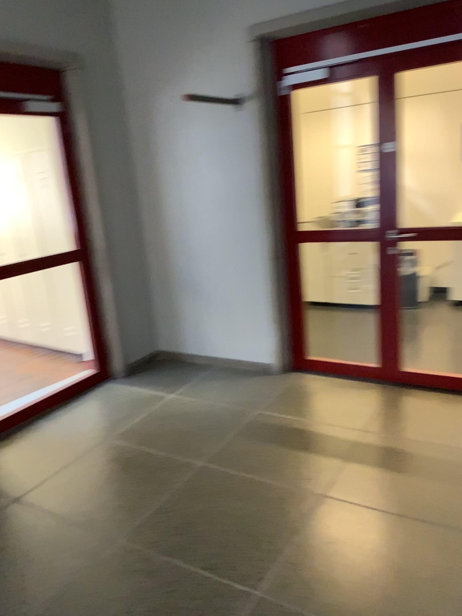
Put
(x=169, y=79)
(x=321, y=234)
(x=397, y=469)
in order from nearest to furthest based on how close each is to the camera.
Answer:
(x=397, y=469), (x=321, y=234), (x=169, y=79)

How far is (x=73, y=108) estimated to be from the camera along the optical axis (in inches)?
151

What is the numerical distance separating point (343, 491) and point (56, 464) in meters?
1.62

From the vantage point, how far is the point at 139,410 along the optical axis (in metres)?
3.66

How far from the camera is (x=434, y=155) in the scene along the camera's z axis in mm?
3205

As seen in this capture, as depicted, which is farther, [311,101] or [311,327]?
[311,327]

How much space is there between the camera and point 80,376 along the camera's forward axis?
4134 mm

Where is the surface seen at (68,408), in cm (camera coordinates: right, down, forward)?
(-117, 73, 378)

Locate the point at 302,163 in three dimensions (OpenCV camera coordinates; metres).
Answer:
(0.50, -1.02, 3.66)

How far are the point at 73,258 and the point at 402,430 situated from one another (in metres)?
2.59

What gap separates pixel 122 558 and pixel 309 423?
4.69 feet

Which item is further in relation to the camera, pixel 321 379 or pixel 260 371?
pixel 260 371

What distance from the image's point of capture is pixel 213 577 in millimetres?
2081

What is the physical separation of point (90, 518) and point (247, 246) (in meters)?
2.23

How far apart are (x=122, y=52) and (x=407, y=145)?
2.33m

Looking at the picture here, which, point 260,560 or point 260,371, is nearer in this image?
point 260,560

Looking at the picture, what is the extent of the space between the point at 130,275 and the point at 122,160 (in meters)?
0.94

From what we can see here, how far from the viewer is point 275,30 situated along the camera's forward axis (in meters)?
3.39

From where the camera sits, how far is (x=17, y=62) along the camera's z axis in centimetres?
340

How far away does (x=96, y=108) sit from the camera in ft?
12.9

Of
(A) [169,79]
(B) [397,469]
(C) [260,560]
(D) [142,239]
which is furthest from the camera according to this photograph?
(D) [142,239]

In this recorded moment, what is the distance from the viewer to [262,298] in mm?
4035

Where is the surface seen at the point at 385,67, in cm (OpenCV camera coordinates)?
(95, -148, 319)
